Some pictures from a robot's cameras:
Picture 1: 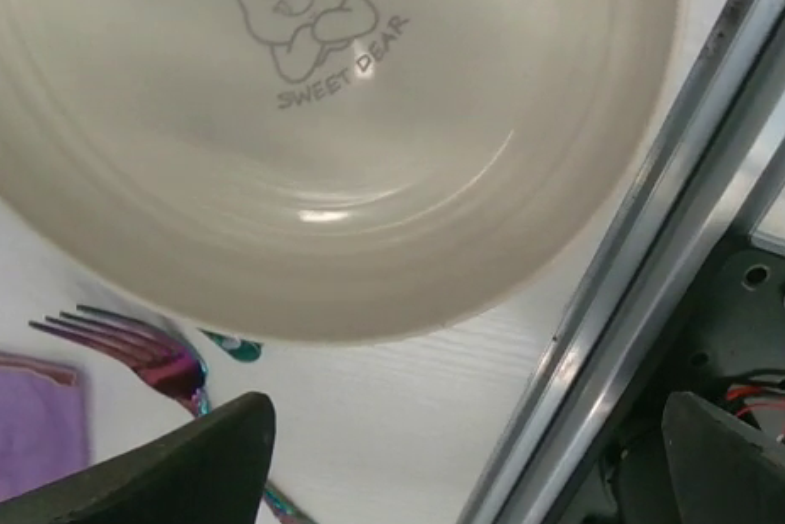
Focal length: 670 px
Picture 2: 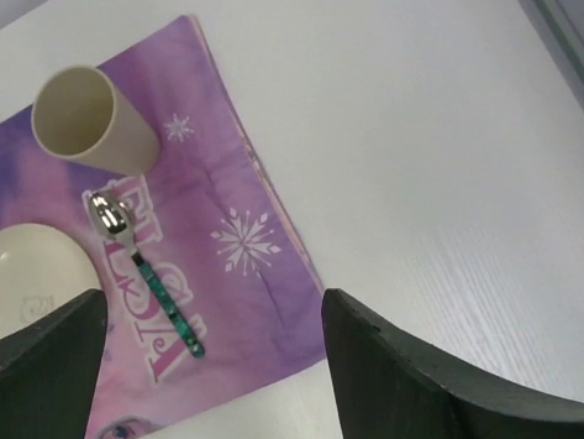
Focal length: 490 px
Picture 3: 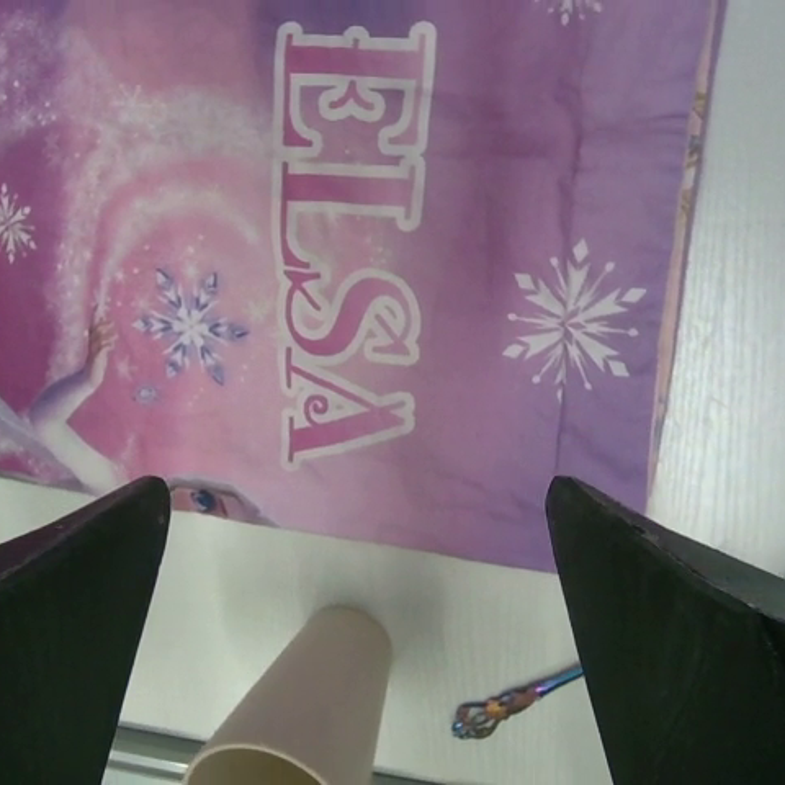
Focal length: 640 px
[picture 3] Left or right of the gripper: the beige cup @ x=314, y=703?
left
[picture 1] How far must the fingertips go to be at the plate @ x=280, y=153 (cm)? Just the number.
10.7
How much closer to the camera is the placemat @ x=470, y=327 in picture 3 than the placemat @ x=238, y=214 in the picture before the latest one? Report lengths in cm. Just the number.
17.7
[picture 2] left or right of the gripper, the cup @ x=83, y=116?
left
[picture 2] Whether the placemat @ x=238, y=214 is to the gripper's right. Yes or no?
Yes.
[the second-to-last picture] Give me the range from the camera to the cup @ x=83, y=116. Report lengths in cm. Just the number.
48.6
